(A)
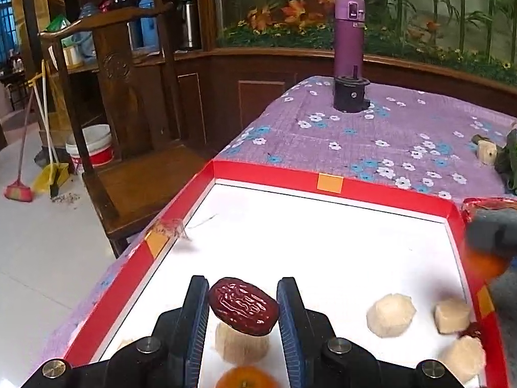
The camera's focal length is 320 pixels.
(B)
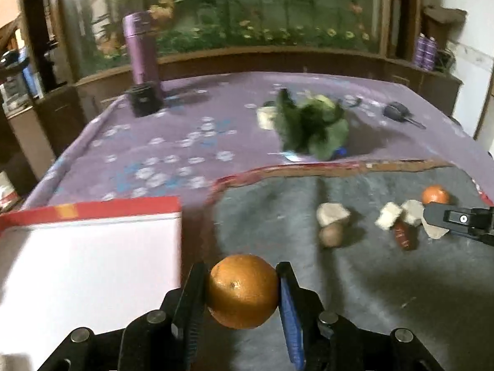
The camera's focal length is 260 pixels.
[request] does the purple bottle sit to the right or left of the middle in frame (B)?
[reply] left
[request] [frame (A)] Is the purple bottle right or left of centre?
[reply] right
